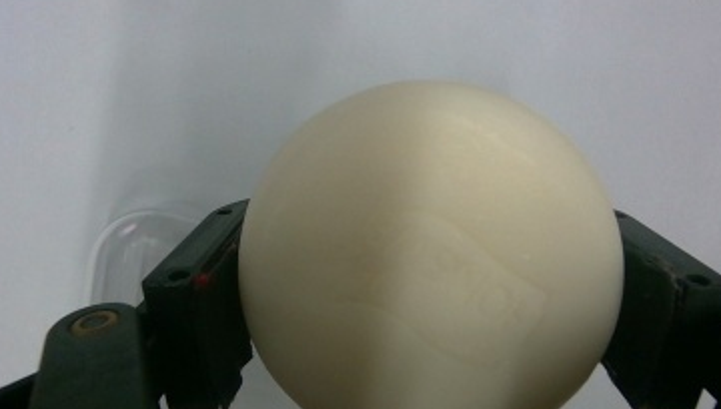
Q: Distance of the point at (491, 317) from the lens? [inches]
A: about 2.6 inches
Q: At which pixel can you see a cream ball, and how far away, in inches? Not visible? Then just say "not visible".
A: (431, 265), 2.6 inches
Q: What's the depth to the point at (685, 99)? [inches]
A: about 5.7 inches
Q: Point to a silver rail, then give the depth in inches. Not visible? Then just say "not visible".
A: not visible
